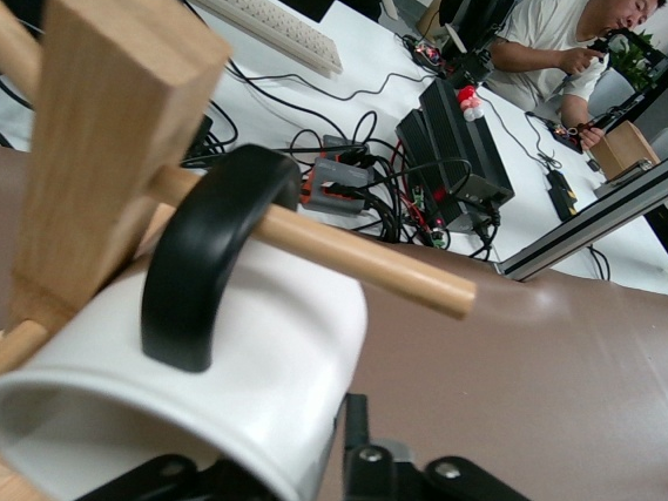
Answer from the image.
(1) In this image, which is closer: the point at <420, 67> or the point at <171, 195>?
Solution: The point at <171, 195>, it seems.
(2) How long would a straight line from the point at <420, 67> to the point at <109, 448> be?
Solution: About 1196 millimetres apart.
(3) is the point at <607, 155> nearer to camera compared to the point at <550, 350>
(Y/N)
Solution: N
(4) what is distance of the point at <513, 203> to the camera
Solution: Around 1055 millimetres.
(5) hey which is further back, the point at <52, 135> or the point at <109, 448>
Solution: The point at <109, 448> lies farther out.
(6) How long would a straight line from the point at <52, 135> to the point at <607, 155> be?
Solution: 1893 millimetres
